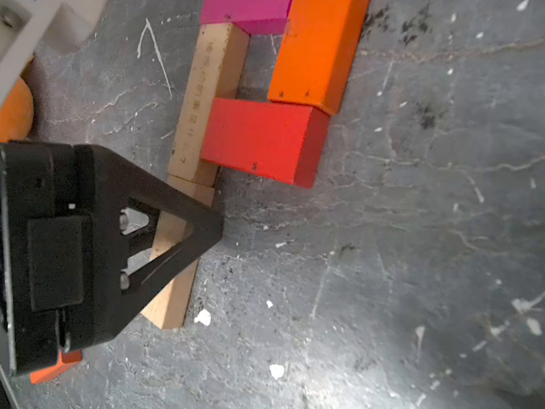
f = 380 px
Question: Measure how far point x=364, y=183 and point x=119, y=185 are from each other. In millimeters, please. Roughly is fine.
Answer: about 95 millimetres

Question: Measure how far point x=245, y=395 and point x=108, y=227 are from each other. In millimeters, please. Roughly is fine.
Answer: about 100 millimetres

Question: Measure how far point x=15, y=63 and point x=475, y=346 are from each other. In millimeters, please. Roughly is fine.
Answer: about 180 millimetres

